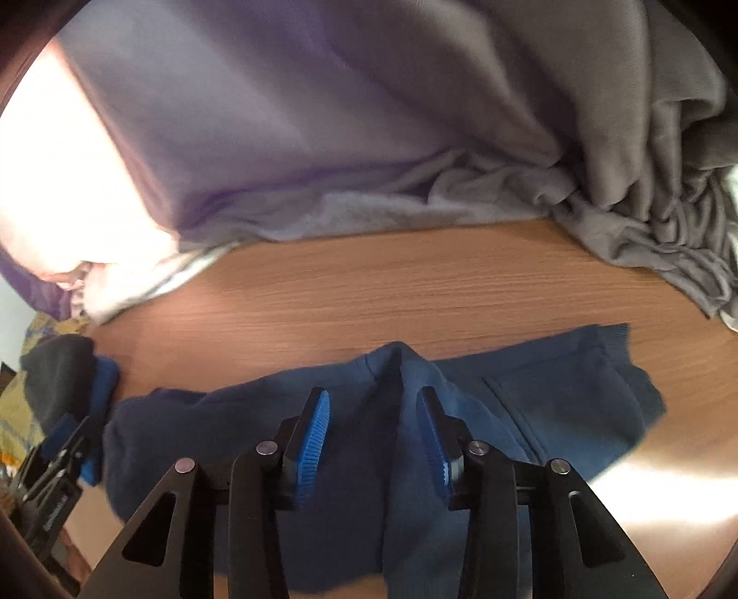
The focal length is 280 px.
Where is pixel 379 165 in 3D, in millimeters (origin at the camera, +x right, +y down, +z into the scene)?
(7, -142, 258)

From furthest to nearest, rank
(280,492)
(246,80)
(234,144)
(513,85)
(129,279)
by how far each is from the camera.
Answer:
(129,279)
(234,144)
(246,80)
(513,85)
(280,492)

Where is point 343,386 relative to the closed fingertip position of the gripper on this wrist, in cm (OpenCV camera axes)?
(-1.9, 1.2, 4.7)

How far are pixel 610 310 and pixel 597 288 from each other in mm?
24

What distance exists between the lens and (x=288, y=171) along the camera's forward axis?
9.27 inches

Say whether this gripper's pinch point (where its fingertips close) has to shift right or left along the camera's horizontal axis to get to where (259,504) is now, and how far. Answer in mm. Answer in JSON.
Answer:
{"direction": "left", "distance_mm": 28}

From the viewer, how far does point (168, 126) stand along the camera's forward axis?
147 millimetres

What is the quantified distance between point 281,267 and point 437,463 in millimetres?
264

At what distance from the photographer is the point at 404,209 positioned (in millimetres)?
251

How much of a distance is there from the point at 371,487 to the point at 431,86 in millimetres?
266

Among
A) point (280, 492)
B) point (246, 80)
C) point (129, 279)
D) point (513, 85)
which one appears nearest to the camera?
point (280, 492)

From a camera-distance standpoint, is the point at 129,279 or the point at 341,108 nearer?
the point at 341,108

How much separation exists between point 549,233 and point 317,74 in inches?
10.13

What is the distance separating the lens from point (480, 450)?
7.5 cm

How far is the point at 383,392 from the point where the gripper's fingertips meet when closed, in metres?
0.04

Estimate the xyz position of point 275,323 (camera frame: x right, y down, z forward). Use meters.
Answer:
(-0.089, 0.013, 0.254)

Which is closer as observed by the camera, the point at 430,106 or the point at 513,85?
the point at 513,85

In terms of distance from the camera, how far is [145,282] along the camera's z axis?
0.34 m

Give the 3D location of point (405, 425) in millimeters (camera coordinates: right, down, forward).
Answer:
(18, 62, 145)

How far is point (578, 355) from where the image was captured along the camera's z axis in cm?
15.0

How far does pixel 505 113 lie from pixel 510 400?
199 mm

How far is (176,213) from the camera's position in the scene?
257 mm

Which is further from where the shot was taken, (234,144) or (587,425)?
(234,144)

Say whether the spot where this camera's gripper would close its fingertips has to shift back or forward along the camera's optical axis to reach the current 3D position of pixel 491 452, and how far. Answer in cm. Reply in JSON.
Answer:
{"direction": "back", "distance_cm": 5.6}

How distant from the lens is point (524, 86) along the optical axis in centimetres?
12.7

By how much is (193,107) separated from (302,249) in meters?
0.19

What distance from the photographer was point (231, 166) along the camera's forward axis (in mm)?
206
